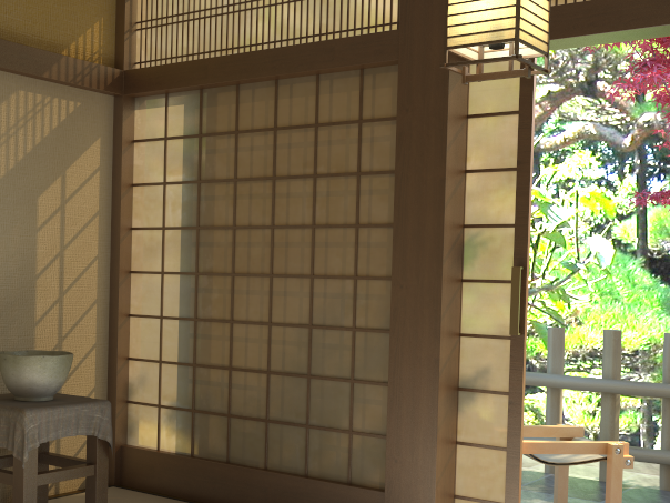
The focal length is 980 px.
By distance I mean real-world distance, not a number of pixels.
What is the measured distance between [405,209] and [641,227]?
6.13 metres

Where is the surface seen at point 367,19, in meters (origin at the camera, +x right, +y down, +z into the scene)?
(0.15, -1.10, 4.79)

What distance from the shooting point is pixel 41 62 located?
508 cm

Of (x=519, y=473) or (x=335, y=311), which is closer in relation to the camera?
(x=519, y=473)

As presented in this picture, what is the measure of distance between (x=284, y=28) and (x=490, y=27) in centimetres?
247

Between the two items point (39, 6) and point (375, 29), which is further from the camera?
point (39, 6)

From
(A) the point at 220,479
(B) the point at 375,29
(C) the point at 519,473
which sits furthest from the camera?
(A) the point at 220,479

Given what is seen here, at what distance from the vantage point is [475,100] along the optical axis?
4590mm

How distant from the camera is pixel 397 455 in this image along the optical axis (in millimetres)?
4497

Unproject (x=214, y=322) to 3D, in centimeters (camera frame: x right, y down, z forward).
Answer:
(-65, 38, 525)

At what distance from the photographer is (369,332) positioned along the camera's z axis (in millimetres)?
4715

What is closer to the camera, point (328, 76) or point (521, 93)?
point (521, 93)

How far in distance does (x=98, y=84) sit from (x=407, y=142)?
6.24 feet

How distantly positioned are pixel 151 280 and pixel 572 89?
6.12m

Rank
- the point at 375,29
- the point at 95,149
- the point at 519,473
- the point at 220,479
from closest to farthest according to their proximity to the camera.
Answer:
1. the point at 519,473
2. the point at 375,29
3. the point at 220,479
4. the point at 95,149

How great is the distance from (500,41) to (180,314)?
3.10 meters

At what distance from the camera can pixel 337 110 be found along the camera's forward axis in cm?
487

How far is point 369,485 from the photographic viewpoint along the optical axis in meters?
4.68

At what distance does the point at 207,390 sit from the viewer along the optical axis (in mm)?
5258

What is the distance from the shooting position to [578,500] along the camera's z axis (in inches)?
241

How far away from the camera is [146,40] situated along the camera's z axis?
5.60 m

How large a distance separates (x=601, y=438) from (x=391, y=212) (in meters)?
3.02

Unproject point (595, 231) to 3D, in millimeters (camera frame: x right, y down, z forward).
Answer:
(2612, -193, 10152)
